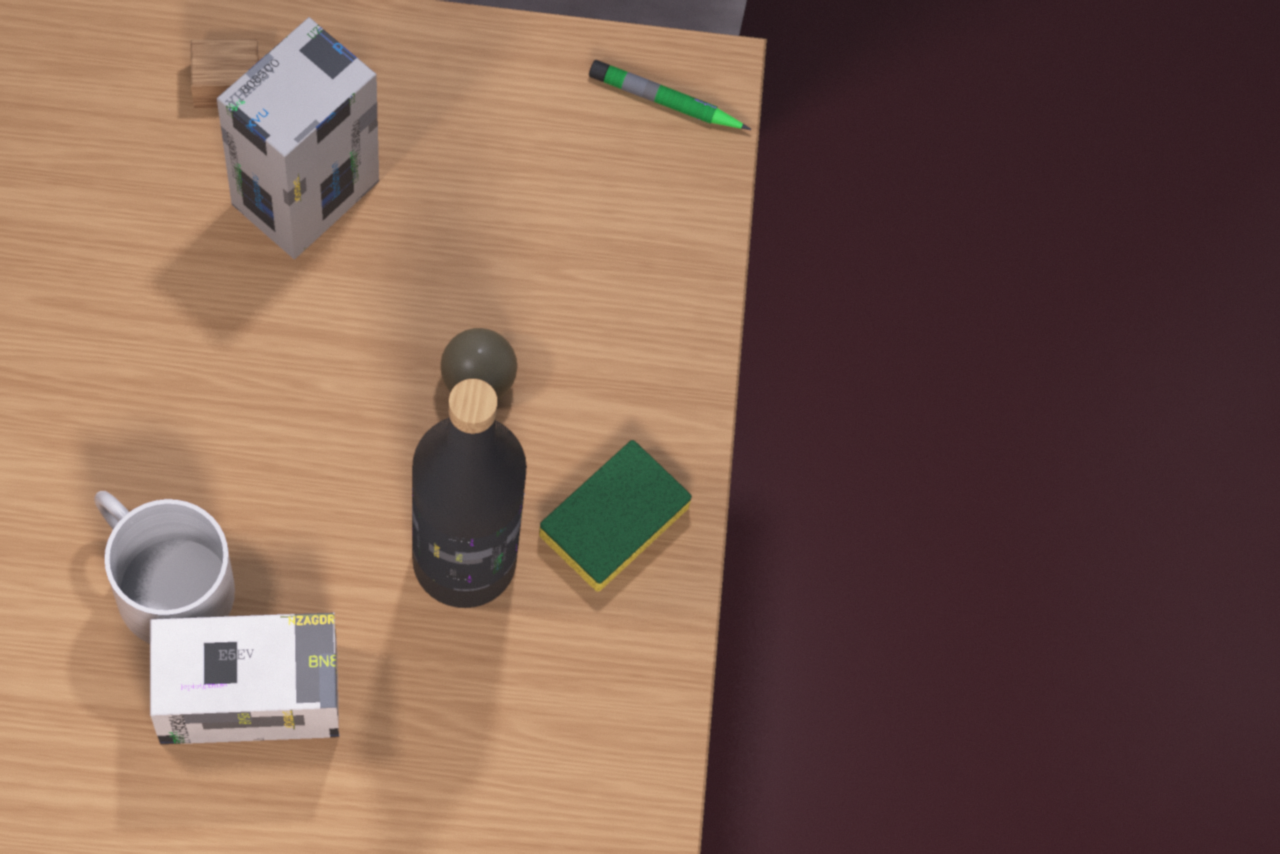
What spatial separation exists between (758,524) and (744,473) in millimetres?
58

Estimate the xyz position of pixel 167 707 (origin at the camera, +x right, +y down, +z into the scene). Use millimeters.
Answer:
(-320, 190, 1824)

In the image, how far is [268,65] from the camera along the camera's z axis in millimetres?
1908

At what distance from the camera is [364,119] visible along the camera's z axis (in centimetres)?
195.5

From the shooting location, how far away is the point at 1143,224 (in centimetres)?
296.6

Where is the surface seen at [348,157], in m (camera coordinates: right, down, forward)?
(-0.214, -0.198, 1.981)

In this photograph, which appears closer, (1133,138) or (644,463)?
(644,463)

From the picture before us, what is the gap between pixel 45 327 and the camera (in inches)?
78.84

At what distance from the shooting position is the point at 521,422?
78.89 inches

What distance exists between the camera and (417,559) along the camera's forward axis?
1909 millimetres

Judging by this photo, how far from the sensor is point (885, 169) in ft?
9.732

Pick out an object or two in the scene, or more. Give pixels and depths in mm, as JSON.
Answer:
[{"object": "marker", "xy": [662, 95], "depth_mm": 2100}, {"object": "ball", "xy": [479, 360], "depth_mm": 1959}]

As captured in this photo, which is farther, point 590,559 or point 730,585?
point 730,585

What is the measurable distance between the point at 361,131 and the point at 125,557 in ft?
1.155

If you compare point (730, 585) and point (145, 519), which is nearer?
point (145, 519)

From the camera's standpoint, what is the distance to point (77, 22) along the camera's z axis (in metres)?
2.100

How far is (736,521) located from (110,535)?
104.5 cm

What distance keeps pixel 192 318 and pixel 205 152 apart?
139 millimetres
